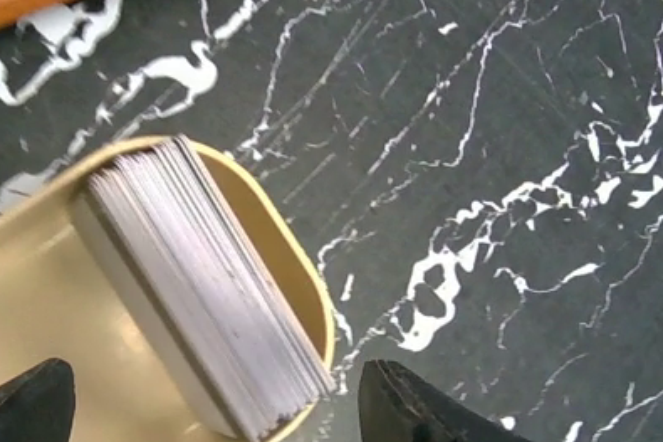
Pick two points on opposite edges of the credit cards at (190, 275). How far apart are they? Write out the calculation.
True span: about 8.7 cm
Opposite edges: (115, 159), (285, 422)
Span in the image = sqrt((285 - 115)^2 + (422 - 159)^2) = 313 px
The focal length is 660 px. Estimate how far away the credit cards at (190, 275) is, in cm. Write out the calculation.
Depth = focal length * true span / span in the image = 660 * 8.7 / 313 = 18.3 cm
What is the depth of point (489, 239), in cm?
27.2
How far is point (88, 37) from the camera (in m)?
0.232
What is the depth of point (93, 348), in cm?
22.8
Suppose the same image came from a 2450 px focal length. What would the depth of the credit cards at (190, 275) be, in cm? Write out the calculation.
Depth = focal length * true span / span in the image = 2450 * 8.7 / 313 = 68.1 cm
